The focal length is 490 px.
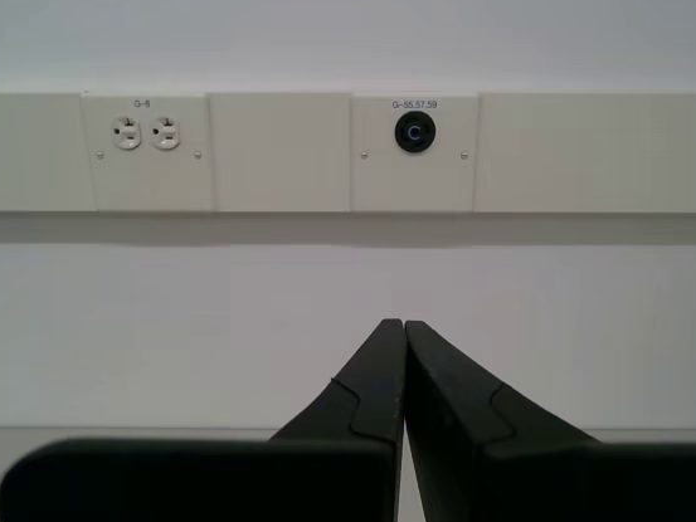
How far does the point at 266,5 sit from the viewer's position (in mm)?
492

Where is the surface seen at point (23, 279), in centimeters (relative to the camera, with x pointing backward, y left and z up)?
(-59.8, 39.5, -2.3)

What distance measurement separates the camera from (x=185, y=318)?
0.617m

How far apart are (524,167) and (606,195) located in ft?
0.331

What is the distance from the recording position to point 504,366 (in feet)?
2.107

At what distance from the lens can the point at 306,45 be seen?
504 mm

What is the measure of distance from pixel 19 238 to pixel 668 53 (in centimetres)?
76.5

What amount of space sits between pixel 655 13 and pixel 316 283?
0.477m

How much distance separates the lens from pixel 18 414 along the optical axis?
66.0 centimetres

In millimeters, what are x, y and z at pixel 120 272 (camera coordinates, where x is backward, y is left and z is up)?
(-596, 276, -14)

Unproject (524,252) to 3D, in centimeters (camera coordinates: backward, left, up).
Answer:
(-59.4, -21.7, 1.1)

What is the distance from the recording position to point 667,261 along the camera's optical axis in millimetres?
601

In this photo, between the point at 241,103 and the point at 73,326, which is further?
the point at 73,326

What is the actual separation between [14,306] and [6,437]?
17.8 cm

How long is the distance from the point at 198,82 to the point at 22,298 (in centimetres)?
35.2

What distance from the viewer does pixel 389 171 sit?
51.4cm

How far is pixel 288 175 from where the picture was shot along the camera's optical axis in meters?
0.515

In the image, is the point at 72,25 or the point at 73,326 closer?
the point at 72,25

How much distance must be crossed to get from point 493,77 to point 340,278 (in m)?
0.288

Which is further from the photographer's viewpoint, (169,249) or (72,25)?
(169,249)

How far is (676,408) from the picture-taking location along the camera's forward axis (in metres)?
0.667
